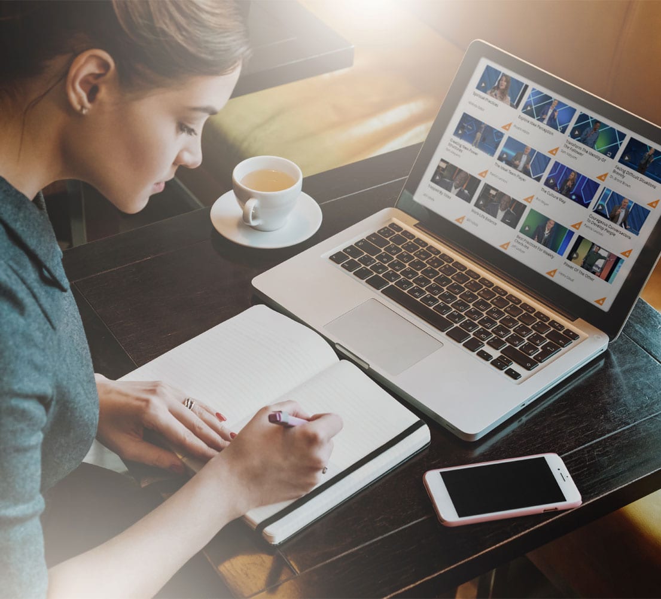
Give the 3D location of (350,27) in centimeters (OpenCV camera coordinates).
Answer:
(6, -77, 199)

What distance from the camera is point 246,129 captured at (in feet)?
5.47

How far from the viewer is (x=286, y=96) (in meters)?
1.77

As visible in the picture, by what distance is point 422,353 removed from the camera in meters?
0.84

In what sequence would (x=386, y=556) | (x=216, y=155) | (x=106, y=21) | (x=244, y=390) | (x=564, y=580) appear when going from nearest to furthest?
(x=106, y=21) < (x=386, y=556) < (x=244, y=390) < (x=564, y=580) < (x=216, y=155)

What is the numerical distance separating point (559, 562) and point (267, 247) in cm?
60

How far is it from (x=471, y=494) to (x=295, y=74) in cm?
98

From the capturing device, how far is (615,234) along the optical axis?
85cm

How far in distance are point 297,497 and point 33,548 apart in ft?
0.76

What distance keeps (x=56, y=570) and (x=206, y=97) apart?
0.44 meters

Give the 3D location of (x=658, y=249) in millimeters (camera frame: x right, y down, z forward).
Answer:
(378, -57, 812)

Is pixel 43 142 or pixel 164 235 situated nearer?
pixel 43 142

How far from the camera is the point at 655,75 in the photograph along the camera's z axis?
1.30 meters

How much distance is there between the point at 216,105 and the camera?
64 centimetres

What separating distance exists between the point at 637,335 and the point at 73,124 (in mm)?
709

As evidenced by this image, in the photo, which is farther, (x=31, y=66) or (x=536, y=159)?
(x=536, y=159)

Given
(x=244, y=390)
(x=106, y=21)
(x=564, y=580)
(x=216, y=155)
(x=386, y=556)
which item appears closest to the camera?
(x=106, y=21)

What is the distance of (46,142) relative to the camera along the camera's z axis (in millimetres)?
579

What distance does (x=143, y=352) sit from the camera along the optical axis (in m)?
0.84

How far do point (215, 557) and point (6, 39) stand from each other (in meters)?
0.46

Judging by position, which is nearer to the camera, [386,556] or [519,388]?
[386,556]

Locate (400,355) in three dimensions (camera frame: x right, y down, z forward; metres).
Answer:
(0.08, 0.07, 0.84)

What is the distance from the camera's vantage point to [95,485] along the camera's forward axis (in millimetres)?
827
